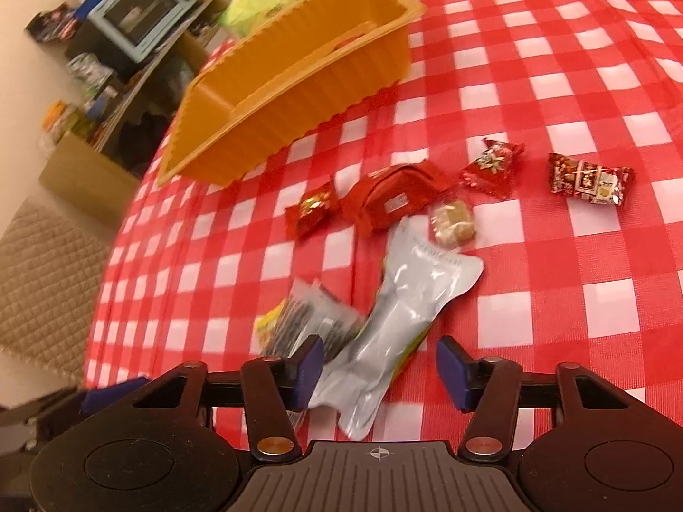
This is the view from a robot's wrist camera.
From this photo, how wide is the red pouch located at [384, 196]?
Answer: 3 cm
checking depth order, the orange tray or the red snack located at [489, 175] nearer the camera?
Answer: The red snack
How long is the red pouch located at [384, 196]?
Answer: 6 cm
What's the z-distance of the red pouch located at [384, 196] from the camera?
Answer: 20 cm
Please determine how far apart the red pouch located at [384, 196] and the red snack located at [489, 175] are.
Answer: 6 cm
